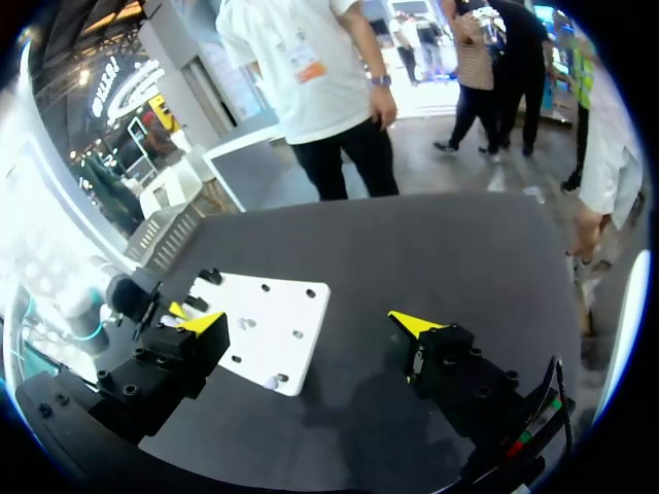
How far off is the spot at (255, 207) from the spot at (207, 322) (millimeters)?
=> Looks like 1980 millimeters.
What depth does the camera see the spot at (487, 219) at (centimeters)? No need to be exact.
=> 26 centimeters or so.
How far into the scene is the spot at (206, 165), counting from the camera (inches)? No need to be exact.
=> Somewhere near 80 inches.
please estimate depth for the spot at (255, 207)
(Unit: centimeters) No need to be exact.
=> It's 196 centimeters away.
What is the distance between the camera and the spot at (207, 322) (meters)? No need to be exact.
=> Roughly 0.08 meters from the viewpoint.
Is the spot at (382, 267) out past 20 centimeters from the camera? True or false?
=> True.
